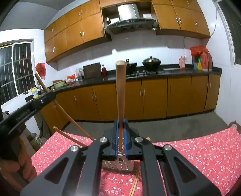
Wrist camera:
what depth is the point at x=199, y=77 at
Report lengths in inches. 40.8 in.
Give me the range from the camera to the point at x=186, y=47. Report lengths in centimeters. 134.3 cm.
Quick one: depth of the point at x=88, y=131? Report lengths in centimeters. 148.5 cm.
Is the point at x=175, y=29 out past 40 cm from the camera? Yes.
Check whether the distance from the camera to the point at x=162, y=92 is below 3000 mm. Yes.
